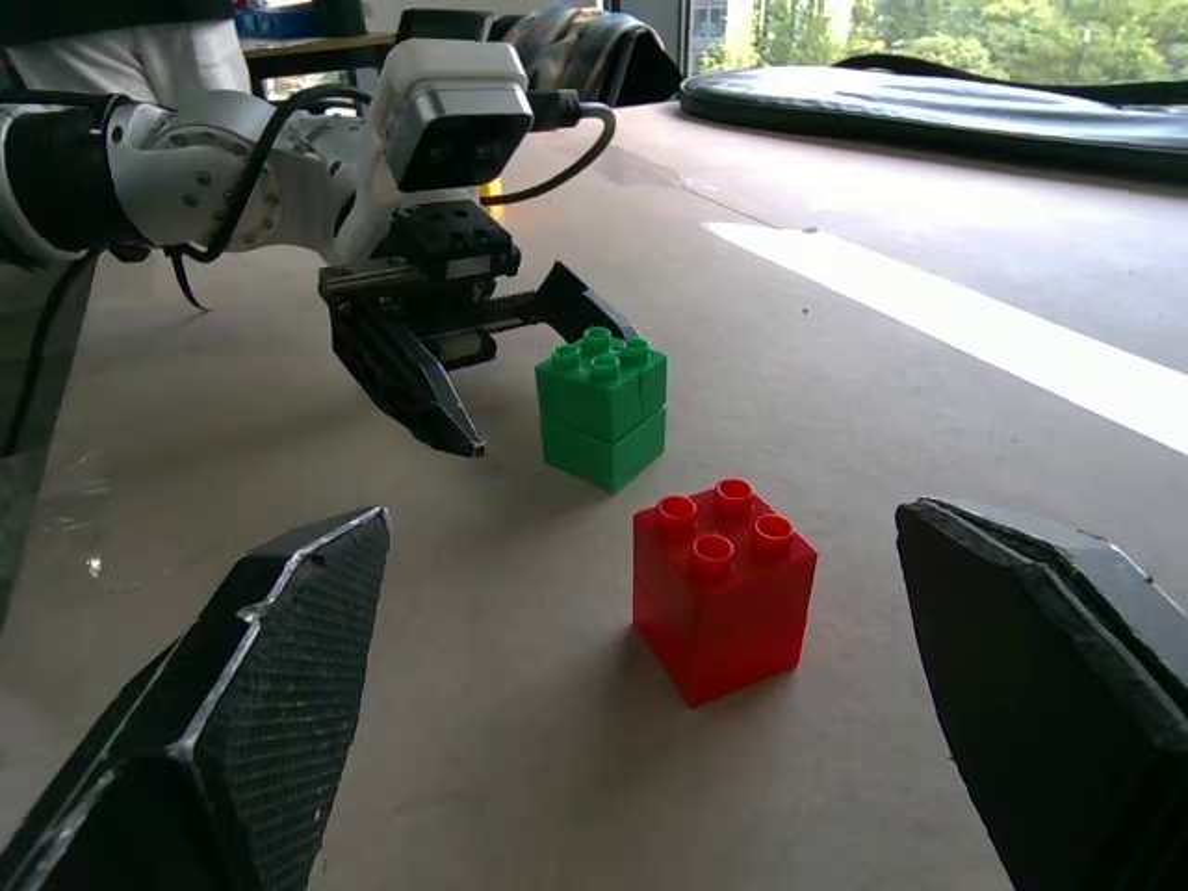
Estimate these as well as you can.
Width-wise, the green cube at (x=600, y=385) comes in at 4.4 centimetres.
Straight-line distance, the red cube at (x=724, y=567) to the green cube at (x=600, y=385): 8.4 centimetres.
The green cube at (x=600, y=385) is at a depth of 22.2 centimetres.
